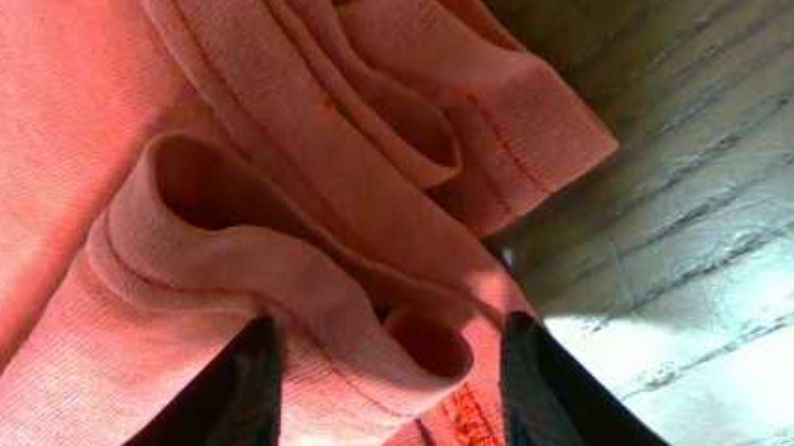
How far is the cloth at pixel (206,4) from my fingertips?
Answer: 60 millimetres
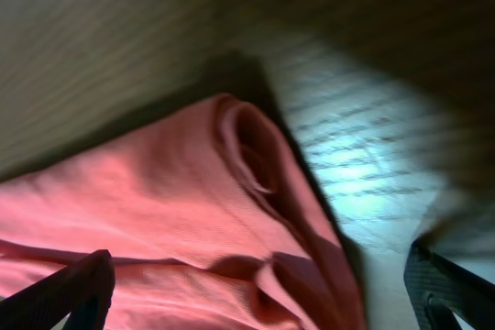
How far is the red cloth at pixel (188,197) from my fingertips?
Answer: 38 millimetres
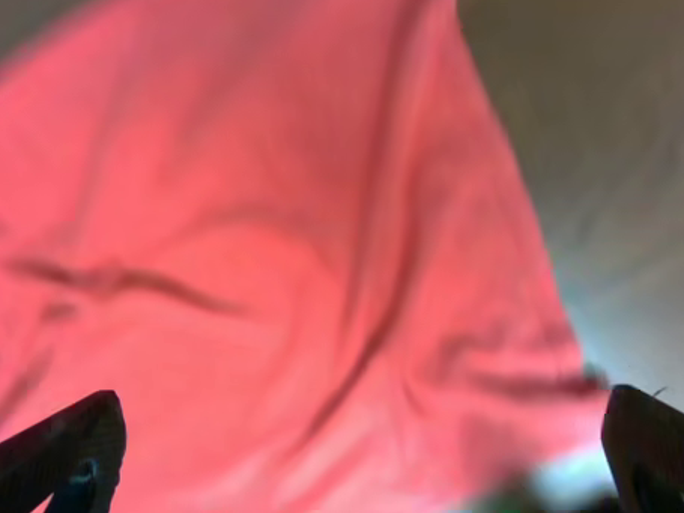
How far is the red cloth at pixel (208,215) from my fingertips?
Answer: 299 millimetres
